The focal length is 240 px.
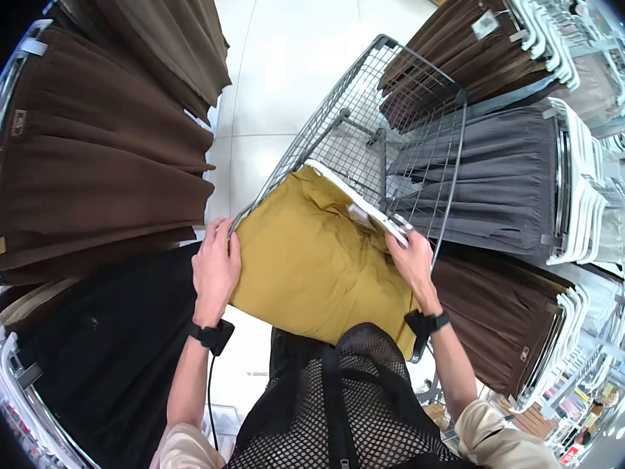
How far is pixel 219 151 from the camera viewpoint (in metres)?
1.21

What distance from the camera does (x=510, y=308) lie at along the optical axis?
453mm

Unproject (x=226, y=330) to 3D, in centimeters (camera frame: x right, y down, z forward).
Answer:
(-15.4, 16.6, 38.1)

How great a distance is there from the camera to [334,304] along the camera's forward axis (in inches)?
16.23

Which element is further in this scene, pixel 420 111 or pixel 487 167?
pixel 420 111

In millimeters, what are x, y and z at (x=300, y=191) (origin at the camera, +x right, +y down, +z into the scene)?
(-29, -104, 581)

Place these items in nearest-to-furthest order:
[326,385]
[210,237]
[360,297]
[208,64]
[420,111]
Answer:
[326,385]
[210,237]
[360,297]
[208,64]
[420,111]

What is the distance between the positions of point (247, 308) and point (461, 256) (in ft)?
2.20

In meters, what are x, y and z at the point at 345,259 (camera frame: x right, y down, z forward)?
(0.064, 0.048, 0.464)

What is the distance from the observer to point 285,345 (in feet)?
1.71

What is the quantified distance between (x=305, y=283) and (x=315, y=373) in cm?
15.7

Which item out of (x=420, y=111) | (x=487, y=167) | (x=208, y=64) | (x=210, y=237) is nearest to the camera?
(x=210, y=237)

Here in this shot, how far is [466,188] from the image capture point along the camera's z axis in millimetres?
576

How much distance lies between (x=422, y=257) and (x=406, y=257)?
0.105 feet

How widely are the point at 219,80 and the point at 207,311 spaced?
0.87 meters

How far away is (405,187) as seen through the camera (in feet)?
2.79

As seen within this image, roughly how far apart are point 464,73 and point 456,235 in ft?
1.68

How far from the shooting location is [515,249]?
15.45 inches

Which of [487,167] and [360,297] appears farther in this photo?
[487,167]

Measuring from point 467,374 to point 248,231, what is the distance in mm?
488

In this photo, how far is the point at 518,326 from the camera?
413 millimetres

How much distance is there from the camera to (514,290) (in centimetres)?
46.0

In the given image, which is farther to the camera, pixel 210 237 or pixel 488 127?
pixel 488 127
